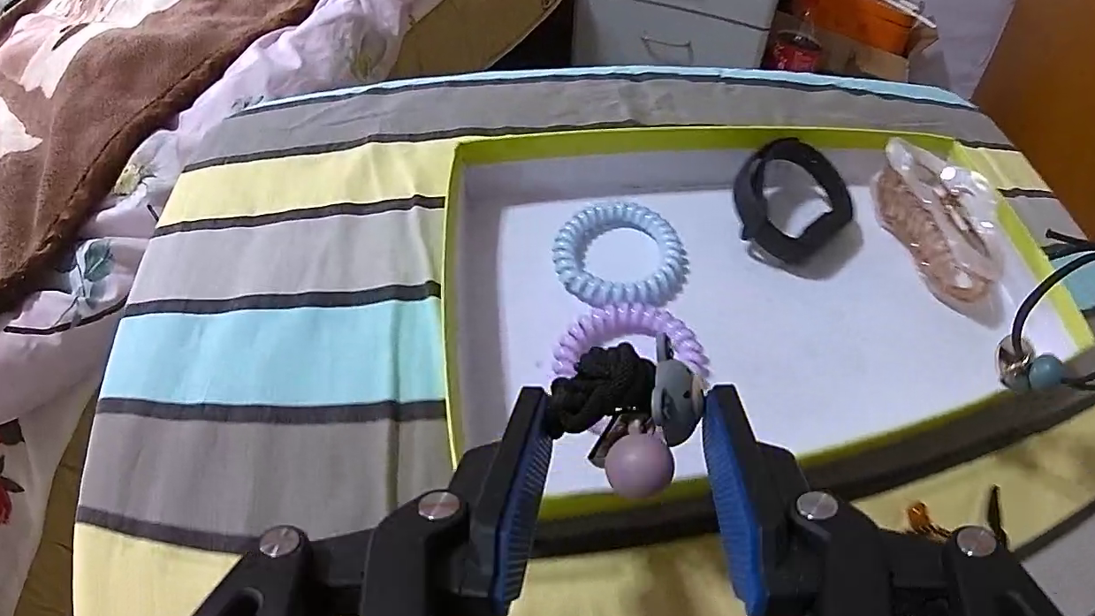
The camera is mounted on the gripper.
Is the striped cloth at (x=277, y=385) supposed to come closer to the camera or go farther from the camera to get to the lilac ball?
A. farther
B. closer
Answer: B
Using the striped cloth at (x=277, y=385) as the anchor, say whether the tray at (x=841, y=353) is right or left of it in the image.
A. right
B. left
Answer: A
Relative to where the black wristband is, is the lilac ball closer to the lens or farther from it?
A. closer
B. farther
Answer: A
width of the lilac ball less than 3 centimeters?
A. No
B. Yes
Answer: B
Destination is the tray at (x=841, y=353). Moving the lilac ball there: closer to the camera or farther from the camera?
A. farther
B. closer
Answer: A
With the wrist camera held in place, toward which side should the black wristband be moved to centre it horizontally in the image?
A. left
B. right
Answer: A
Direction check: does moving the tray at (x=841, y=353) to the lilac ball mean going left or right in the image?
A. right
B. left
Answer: B
